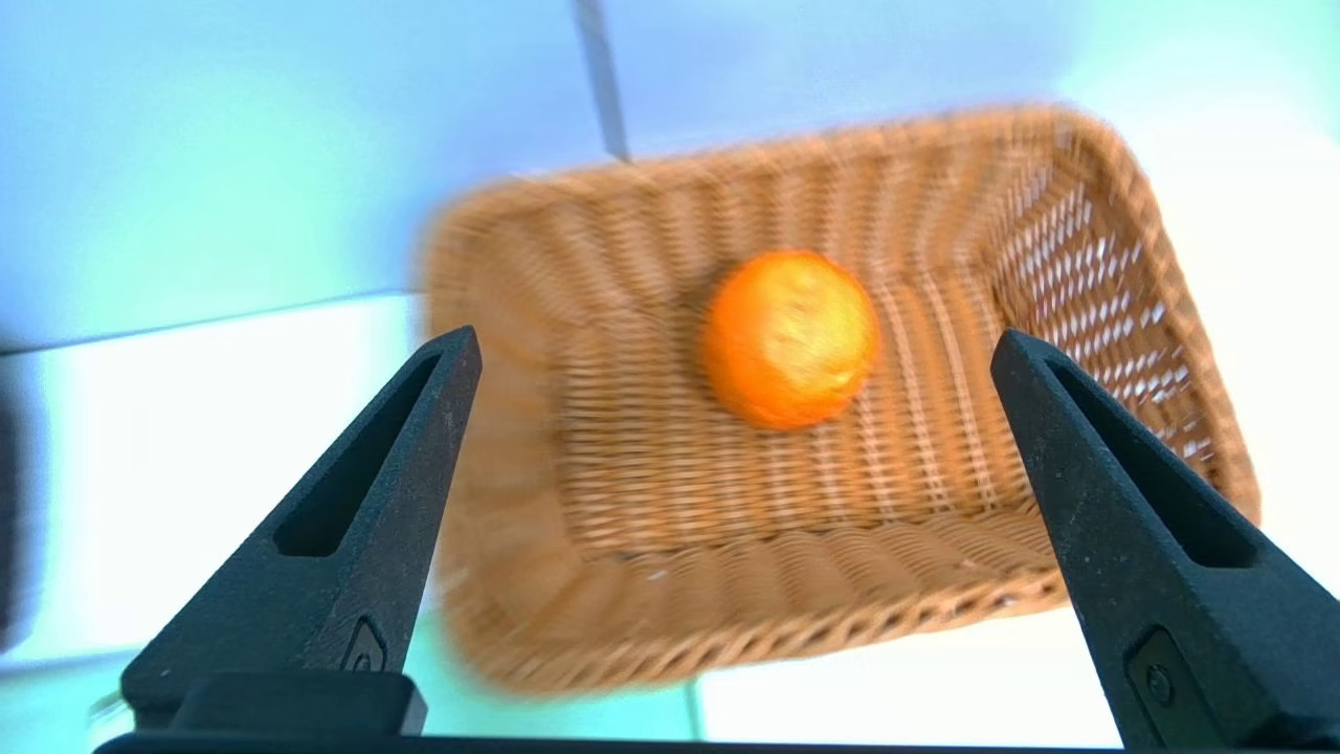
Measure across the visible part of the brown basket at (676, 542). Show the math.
Physical size ≈ 20.1 cm
Opposite edges: (783, 142), (864, 643)
Size in the image = √((864 − 783)² + (643 − 142)²) = 508 px
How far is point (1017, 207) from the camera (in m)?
0.316
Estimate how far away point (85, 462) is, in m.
0.353
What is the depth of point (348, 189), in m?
0.281
